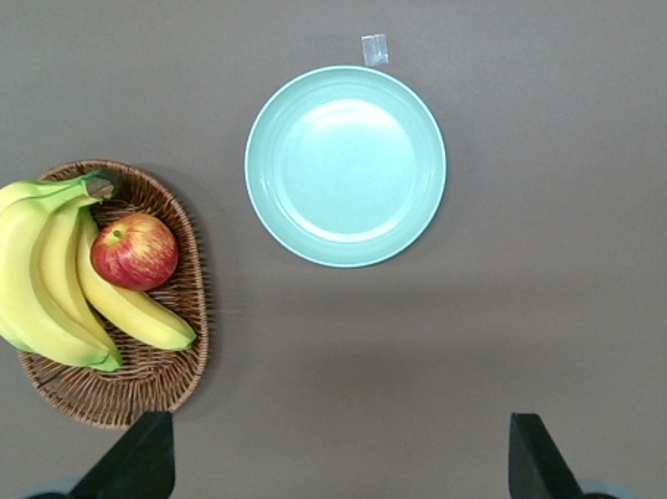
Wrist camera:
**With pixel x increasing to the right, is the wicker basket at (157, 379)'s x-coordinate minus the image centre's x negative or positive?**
negative

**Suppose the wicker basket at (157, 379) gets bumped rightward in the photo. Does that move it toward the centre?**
yes

